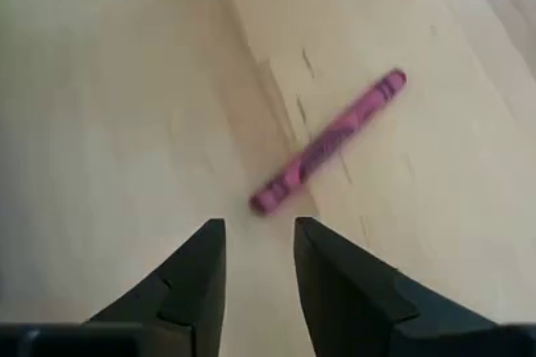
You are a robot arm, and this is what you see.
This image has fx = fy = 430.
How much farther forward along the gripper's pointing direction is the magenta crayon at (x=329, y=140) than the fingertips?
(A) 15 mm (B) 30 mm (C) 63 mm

(C) 63 mm

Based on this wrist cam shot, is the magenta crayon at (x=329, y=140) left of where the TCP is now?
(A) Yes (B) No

(B) No

